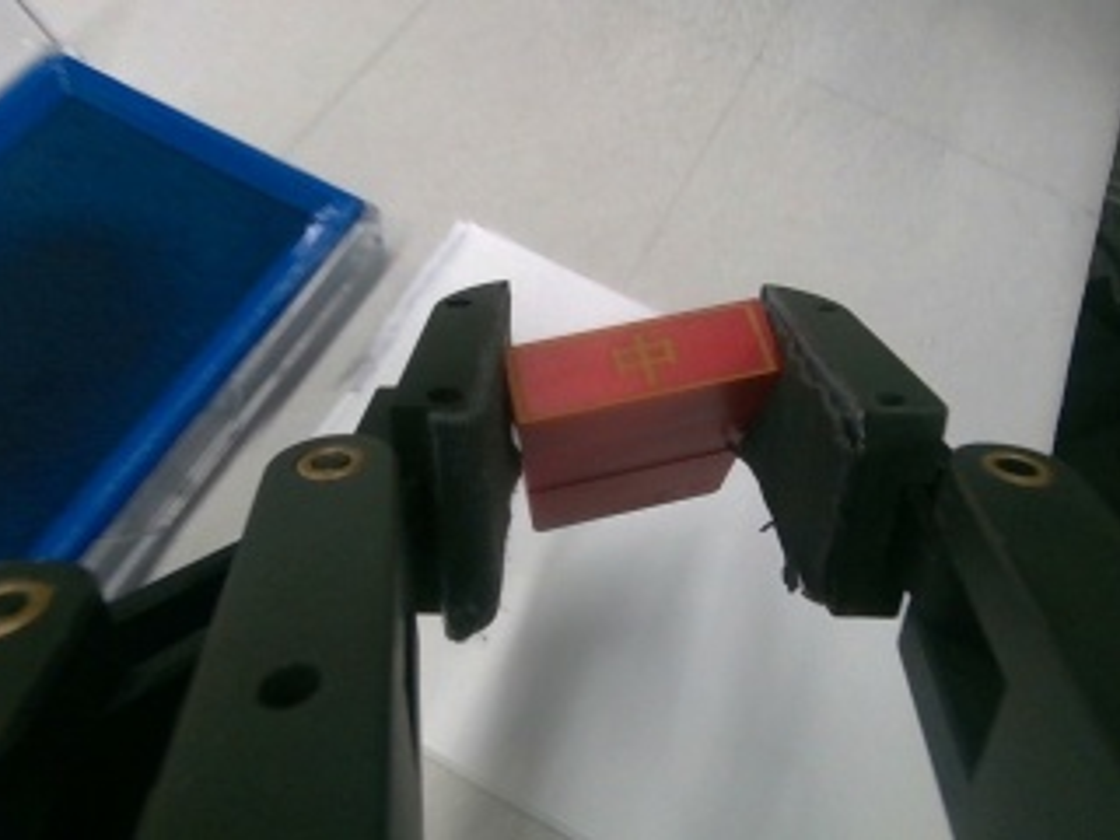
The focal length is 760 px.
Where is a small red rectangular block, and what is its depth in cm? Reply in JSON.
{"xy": [638, 407], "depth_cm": 8.2}
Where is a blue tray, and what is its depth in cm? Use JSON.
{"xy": [33, 299], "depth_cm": 15.0}
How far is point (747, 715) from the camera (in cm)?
14.5
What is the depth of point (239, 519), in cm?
15.0
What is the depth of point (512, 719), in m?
0.141
